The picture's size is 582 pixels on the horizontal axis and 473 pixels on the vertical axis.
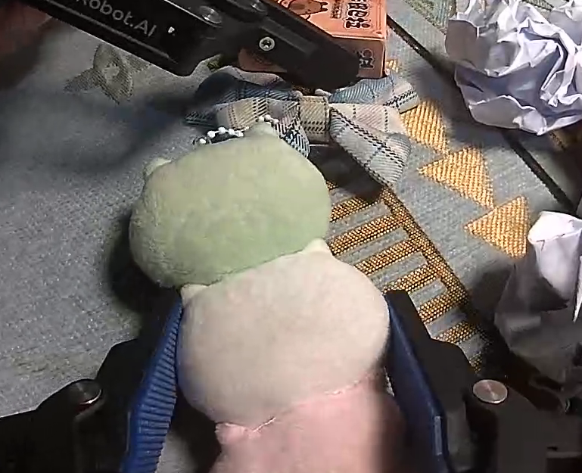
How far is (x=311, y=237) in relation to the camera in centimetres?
12.3

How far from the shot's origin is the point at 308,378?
0.099m

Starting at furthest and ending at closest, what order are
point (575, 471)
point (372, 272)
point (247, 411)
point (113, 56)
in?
point (113, 56) > point (372, 272) > point (247, 411) > point (575, 471)

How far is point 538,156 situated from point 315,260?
110 millimetres

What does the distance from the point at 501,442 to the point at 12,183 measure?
174 millimetres

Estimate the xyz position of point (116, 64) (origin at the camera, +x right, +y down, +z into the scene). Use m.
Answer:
(-0.077, -0.074, 0.185)

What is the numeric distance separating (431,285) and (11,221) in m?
0.145

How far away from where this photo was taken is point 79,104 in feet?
0.569

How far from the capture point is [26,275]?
0.137 meters

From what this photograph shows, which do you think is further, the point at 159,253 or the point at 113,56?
the point at 113,56

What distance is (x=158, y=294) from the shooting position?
136 mm

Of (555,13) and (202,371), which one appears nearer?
(202,371)

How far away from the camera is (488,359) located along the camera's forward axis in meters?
0.127

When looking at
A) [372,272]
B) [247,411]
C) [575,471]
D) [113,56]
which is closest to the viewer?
[575,471]

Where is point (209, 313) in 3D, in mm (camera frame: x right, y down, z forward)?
(-19, 18, 107)

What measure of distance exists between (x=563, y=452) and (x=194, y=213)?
0.323 feet

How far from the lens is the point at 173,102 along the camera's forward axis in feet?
0.570

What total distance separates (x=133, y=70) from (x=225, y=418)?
0.149 m

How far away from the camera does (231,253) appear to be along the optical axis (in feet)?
0.377

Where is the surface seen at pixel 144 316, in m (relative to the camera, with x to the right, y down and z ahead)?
(-0.043, 0.025, 0.133)

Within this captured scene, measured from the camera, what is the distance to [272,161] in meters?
0.122

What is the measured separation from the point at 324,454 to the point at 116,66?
0.173 m

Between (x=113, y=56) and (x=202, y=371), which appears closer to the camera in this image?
(x=202, y=371)
